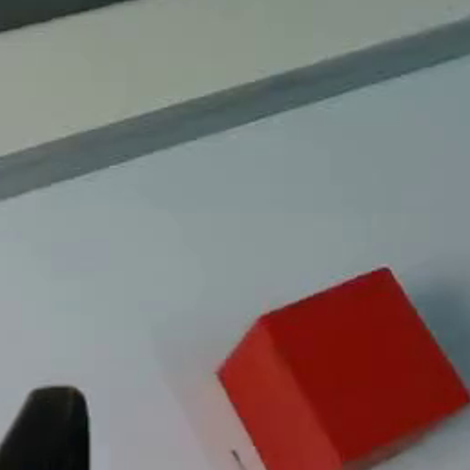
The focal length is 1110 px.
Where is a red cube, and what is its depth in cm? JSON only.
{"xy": [339, 376], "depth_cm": 34.4}
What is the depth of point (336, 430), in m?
0.33
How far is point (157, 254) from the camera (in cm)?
41.4
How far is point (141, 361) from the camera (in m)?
0.39
